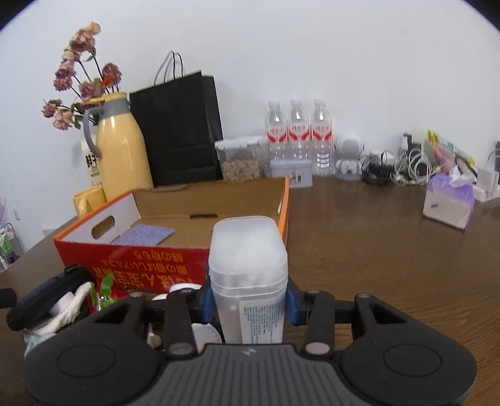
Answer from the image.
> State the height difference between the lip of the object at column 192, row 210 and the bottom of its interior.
About 70 mm.
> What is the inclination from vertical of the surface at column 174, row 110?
About 2 deg.
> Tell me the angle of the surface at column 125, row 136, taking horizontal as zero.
About 79 deg.
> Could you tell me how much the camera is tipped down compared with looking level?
About 20 deg.
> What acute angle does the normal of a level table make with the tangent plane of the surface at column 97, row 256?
About 4 deg.
